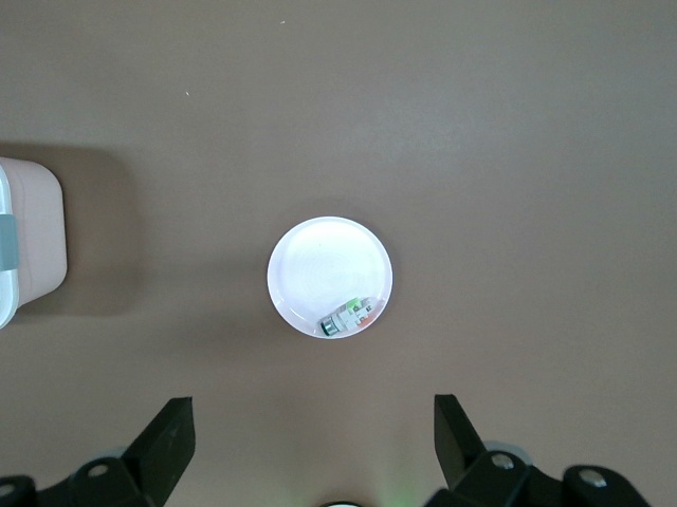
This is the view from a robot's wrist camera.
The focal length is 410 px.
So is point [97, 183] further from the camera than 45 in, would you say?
No
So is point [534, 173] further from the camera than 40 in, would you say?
No
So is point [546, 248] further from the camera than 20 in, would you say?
Yes
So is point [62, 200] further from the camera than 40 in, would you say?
No
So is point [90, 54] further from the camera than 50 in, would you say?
No
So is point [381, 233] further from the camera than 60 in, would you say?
No
